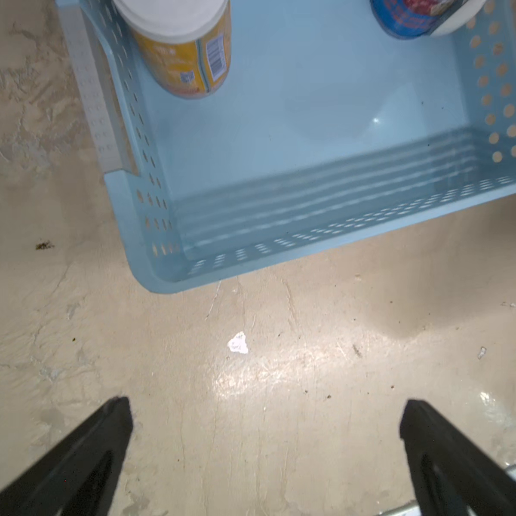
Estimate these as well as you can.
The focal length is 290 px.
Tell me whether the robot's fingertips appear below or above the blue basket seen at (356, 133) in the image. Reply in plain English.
The robot's fingertips appear below the blue basket seen at (356, 133) in the image.
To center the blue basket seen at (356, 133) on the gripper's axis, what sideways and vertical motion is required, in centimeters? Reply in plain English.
The sideways and vertical offset from the gripper's axis to the blue basket seen at (356, 133) is 7.1 cm right and 6.1 cm up.
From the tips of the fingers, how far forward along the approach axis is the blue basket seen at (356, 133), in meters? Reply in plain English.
The gripper's remaining advance to be level with the blue basket seen at (356, 133) is 0.198 m.
